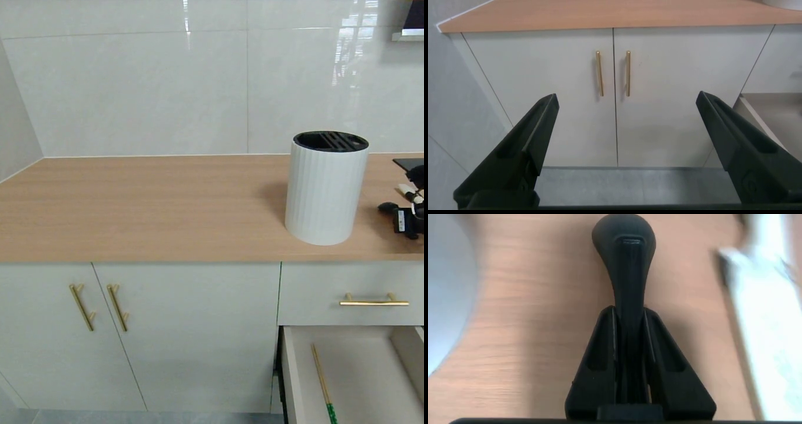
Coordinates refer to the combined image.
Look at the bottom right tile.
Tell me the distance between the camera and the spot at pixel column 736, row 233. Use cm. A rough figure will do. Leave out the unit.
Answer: 17
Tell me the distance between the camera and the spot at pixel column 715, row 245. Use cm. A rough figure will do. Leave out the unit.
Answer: 16
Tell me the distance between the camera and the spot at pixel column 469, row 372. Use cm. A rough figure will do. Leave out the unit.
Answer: 13
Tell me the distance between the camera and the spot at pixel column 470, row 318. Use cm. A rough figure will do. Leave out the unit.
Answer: 13
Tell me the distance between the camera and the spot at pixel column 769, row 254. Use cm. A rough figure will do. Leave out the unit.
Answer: 17
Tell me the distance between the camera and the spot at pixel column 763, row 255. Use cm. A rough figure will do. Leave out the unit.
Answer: 17
